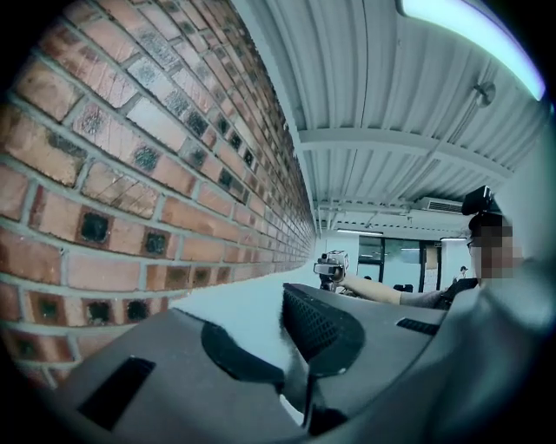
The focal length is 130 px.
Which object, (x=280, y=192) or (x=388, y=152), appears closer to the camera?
(x=280, y=192)

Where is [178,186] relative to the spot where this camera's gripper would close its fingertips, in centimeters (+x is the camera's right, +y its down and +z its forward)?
(-18.4, -11.3, 8.8)

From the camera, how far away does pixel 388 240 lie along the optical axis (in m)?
3.58

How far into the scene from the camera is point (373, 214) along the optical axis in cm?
240.7

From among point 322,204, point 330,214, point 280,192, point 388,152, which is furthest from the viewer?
point 330,214

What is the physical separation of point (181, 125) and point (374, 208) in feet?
9.45

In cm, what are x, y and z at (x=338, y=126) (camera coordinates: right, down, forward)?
(60.4, -93.5, 106.2)

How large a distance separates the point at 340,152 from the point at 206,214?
164.4cm

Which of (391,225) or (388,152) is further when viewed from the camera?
(391,225)

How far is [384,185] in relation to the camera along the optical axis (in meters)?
1.72

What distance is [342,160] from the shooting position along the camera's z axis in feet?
4.94

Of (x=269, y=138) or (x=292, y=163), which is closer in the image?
(x=269, y=138)

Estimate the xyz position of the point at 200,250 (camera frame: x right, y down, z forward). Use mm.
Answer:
(-165, 64, 253)

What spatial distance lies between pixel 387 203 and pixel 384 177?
0.76 meters

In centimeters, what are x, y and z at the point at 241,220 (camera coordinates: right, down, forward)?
(-10.9, 0.1, 38.7)

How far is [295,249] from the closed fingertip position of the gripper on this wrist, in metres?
1.10

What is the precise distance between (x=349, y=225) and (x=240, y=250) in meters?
4.18

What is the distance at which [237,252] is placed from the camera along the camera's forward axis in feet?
1.24

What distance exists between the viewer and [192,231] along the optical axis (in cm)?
23.4

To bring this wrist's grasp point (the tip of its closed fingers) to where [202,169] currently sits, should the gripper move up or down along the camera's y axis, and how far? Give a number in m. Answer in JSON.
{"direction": "up", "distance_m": 0.160}

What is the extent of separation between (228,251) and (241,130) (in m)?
0.36

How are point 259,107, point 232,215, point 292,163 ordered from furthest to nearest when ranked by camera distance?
point 292,163 > point 259,107 > point 232,215

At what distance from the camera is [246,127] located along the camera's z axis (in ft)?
1.17

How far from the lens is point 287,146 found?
76.1 cm

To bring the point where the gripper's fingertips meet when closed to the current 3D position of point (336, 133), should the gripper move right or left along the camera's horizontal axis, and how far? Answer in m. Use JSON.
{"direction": "right", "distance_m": 0.569}

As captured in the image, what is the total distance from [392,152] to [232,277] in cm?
190.2

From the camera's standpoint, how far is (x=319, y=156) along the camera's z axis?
153.0cm
